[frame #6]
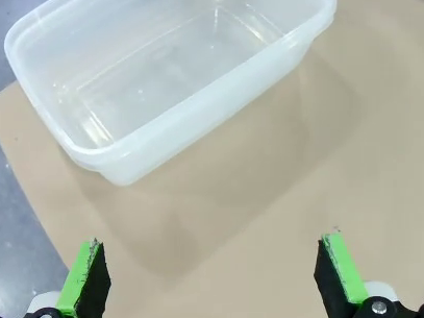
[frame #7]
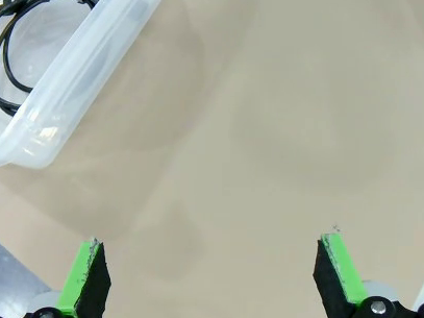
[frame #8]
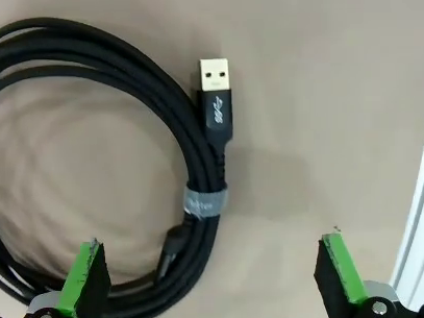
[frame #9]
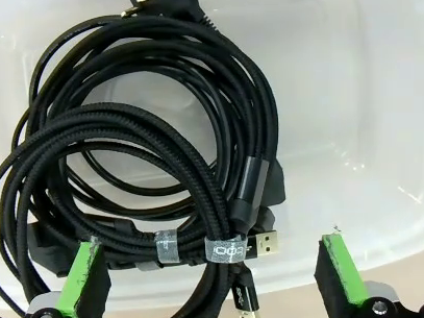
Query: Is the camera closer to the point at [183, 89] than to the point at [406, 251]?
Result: no
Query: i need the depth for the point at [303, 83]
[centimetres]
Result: About 29 cm from the camera.
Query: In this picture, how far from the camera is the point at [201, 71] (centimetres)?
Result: Around 22 cm.
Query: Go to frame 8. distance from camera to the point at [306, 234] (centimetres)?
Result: 19 cm, roughly.
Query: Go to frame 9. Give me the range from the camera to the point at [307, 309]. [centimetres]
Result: 34 cm from the camera.
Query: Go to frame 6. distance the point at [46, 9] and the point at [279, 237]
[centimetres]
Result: Somewhere around 36 cm.
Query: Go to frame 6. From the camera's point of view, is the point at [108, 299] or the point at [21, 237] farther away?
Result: My answer is the point at [21, 237].
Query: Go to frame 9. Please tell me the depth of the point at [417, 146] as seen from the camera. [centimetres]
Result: Somewhere near 22 cm.
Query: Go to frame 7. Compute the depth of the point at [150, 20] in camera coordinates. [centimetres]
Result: Approximately 41 cm.
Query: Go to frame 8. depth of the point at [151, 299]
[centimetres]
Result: About 18 cm from the camera.
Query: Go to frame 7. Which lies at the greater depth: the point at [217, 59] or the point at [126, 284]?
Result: Looks like the point at [217, 59].
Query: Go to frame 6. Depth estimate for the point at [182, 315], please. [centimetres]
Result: The depth is 35 cm.
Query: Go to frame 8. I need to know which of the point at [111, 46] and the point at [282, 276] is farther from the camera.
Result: The more distant is the point at [282, 276].
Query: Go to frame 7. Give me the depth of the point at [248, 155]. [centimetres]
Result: About 37 cm.
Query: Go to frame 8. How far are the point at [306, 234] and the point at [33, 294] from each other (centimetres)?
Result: Looks like 15 cm.
